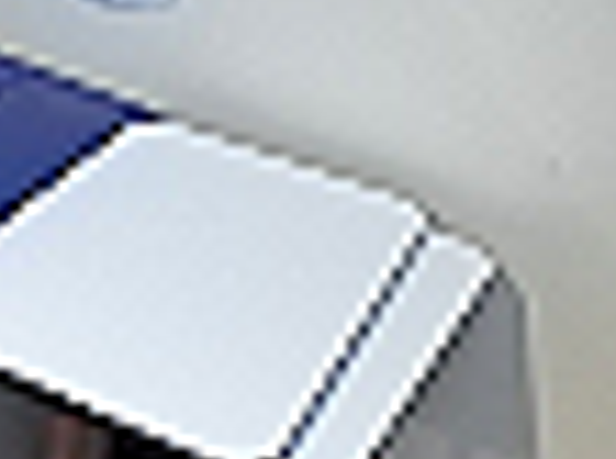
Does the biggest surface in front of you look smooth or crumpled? Smooth
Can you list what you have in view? White panel, narrow pale strip, blue section, grey end, plain pale background
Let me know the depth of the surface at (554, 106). 107.1 cm
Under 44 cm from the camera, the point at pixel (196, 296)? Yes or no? no
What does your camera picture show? It is a blurry close-up of a slanted object with a white panel, a dark line near one end, a blue section at the left and a grey end at the right, against a plain pale background.
